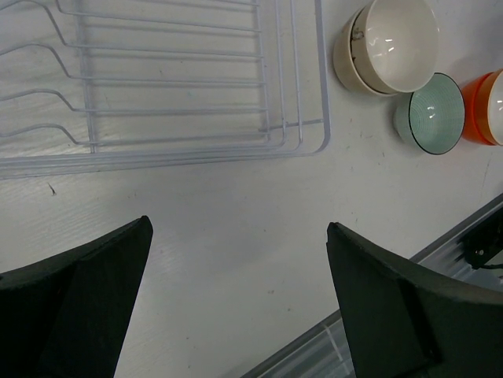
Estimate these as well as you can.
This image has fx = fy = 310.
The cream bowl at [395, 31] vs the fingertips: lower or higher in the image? Higher
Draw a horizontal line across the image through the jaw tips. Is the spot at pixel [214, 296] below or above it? Below
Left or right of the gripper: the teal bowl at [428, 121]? Right
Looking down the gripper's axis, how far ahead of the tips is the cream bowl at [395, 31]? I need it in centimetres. 34 cm
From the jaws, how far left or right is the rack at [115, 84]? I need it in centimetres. 14 cm left
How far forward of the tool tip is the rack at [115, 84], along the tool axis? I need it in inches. 8 in
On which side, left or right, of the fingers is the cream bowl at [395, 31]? Right
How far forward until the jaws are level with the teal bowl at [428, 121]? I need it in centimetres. 30 cm
